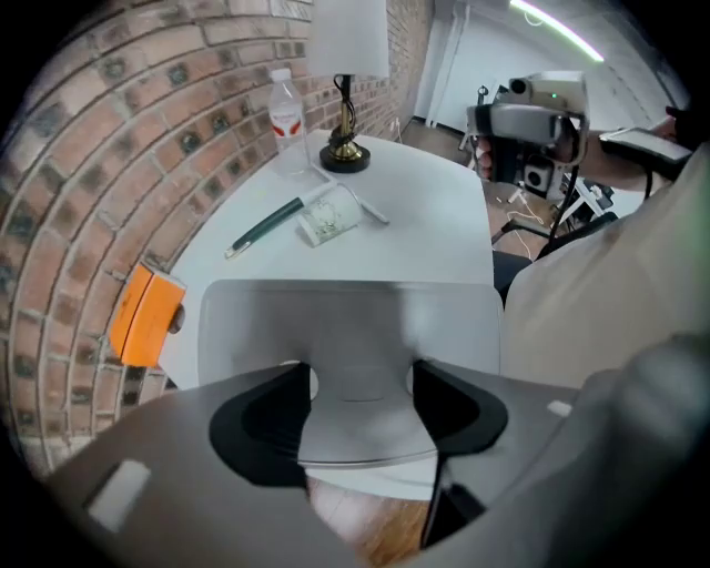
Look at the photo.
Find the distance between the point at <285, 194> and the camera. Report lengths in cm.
33.1 cm
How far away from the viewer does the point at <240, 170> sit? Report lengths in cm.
33.1 cm
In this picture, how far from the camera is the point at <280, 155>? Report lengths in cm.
29.9 cm
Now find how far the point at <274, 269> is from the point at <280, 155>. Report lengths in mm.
263 mm
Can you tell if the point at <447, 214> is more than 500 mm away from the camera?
no
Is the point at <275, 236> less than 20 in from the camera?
yes
